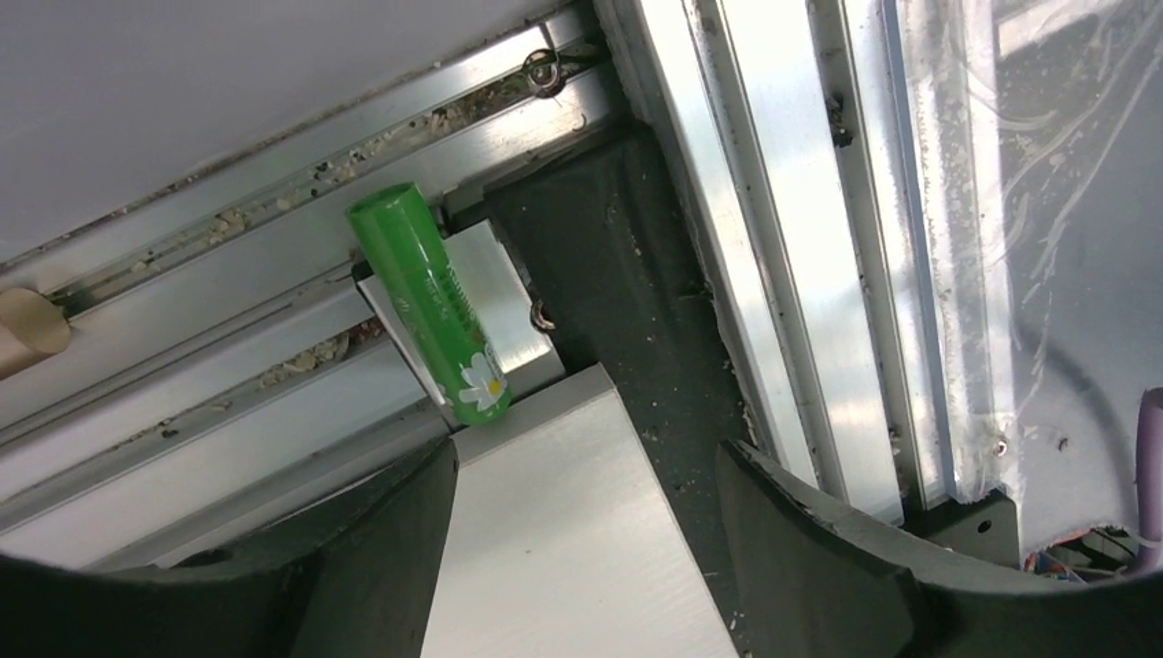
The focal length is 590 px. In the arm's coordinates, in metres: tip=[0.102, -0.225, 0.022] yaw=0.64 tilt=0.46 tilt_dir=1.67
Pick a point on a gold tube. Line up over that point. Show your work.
Gold tube: at (34, 328)
Going straight down, the gripper lands at: (553, 353)
Gap right in the picture ≈ -0.123 m
Gap up in the picture ≈ 0.021 m
Picture right, in the arm's axes = (cos(yaw), sin(yaw)) = (cos(0.64), sin(0.64)) = (0.802, 0.597)
Picture up, in the arm's axes = (-sin(yaw), cos(yaw)) = (-0.597, 0.802)
Move = gap right · picture right + gap up · picture up = -0.123 · (0.802, 0.597) + 0.021 · (-0.597, 0.802) = (-0.111, -0.057) m
Target = tip + move = (0.102, -0.225) + (-0.111, -0.057) = (-0.009, -0.282) m
Length of the move = √((-0.111)² + (-0.057)²) = 0.125 m
Lined up already (within 0.02 m)? 0.125 ≥ 0.02, so no
